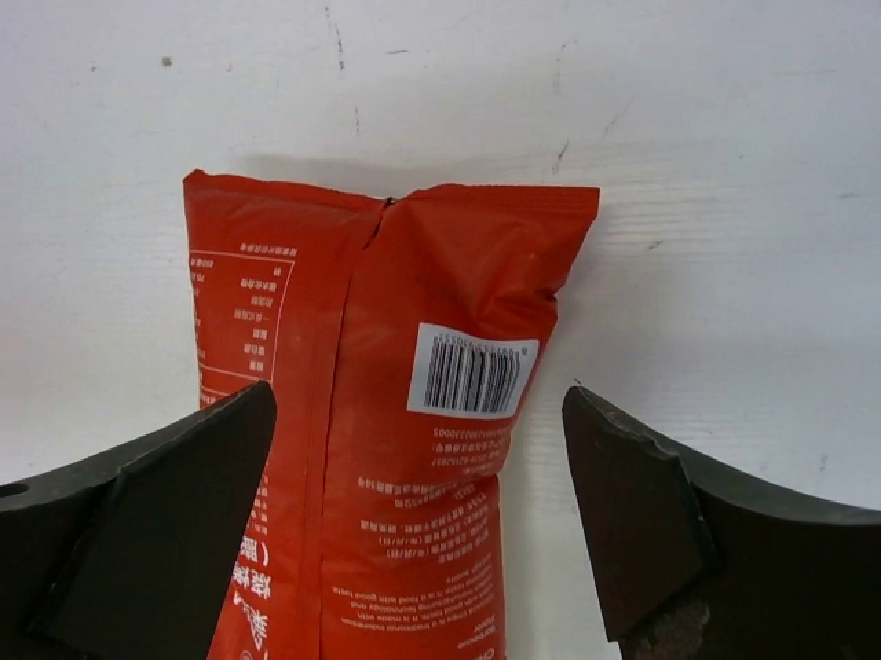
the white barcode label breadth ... 2.9 centimetres
